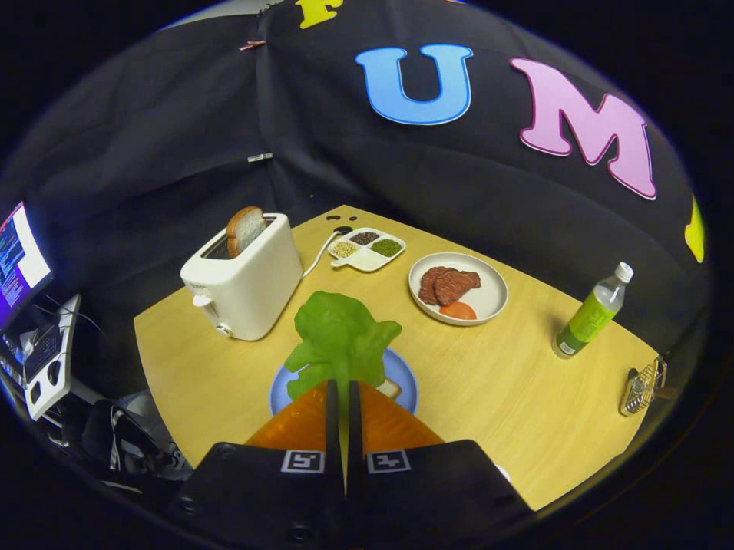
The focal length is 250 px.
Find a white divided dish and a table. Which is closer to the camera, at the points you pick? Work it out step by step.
White divided dish: at (367, 251), depth ≈ 57.6 cm
Table: at (509, 384), depth ≈ 30.1 cm
Comparison: 30.1 < 57.6
Answer: table
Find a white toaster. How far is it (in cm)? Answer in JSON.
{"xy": [244, 288], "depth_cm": 34.4}
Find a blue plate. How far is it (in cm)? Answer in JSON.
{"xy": [398, 376], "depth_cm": 32.8}
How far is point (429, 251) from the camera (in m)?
0.587
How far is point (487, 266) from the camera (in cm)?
47.8
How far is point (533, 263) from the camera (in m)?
0.495
